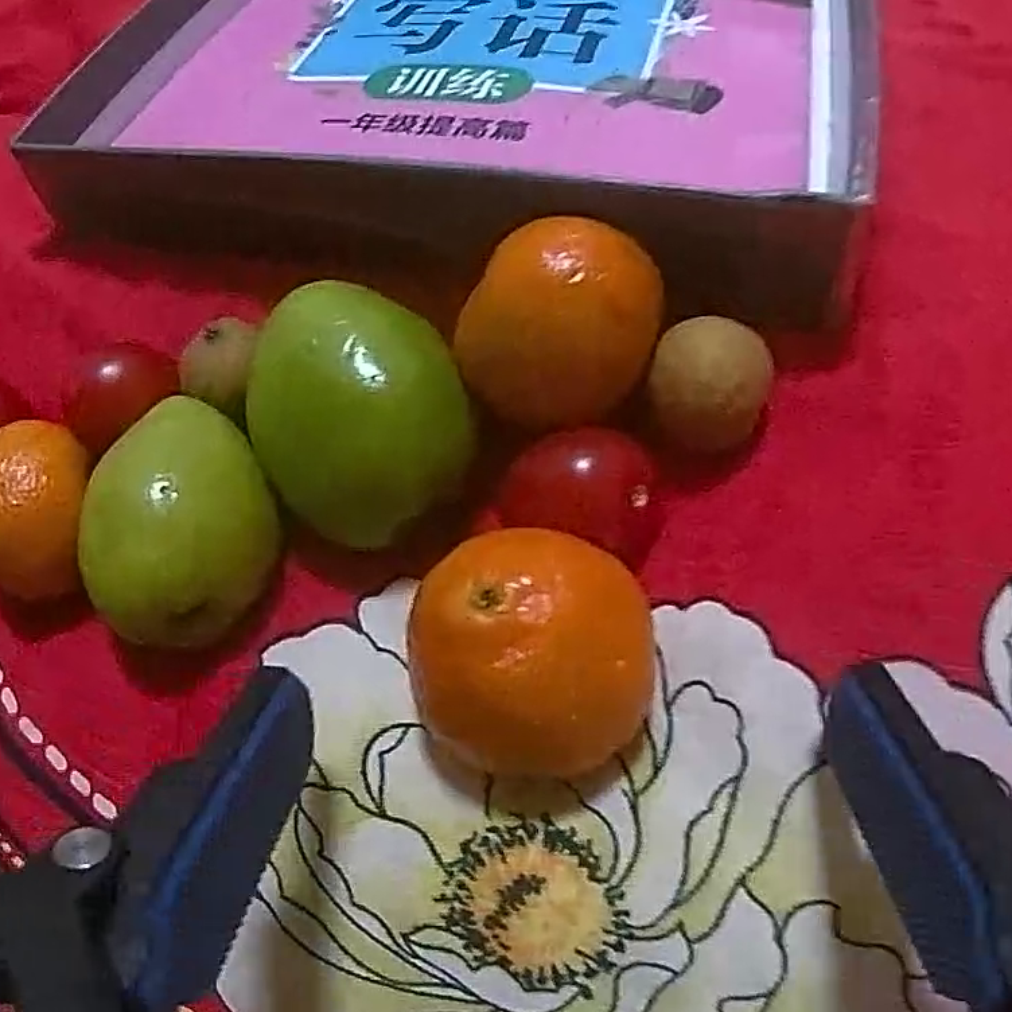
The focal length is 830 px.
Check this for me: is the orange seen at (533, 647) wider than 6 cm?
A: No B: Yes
A
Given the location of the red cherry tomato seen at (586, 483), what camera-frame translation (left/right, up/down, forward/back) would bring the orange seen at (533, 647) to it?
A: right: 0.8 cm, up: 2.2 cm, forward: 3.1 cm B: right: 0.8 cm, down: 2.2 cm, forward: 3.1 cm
A
